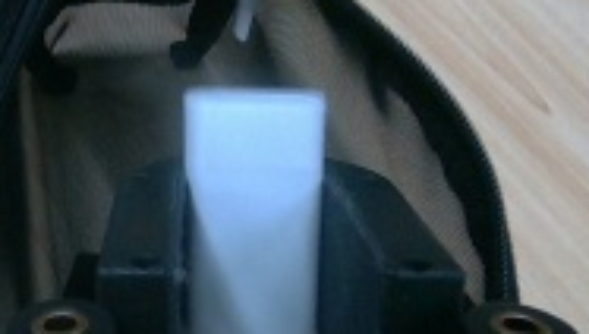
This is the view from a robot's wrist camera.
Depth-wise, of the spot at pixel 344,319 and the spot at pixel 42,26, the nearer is the spot at pixel 344,319.
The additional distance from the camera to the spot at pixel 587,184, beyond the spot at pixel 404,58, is 11 cm.
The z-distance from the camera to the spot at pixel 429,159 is 12 cm.
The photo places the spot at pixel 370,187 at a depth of 10 cm.
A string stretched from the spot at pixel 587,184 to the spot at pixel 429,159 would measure 13 cm.
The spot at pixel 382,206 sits 9 cm from the camera.
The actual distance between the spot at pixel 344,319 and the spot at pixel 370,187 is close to 2 cm.
